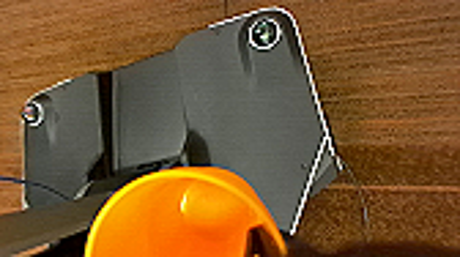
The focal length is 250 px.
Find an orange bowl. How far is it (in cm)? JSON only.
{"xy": [182, 222], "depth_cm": 15.6}
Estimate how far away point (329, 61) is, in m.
0.480
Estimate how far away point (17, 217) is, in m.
0.208
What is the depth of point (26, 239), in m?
0.196
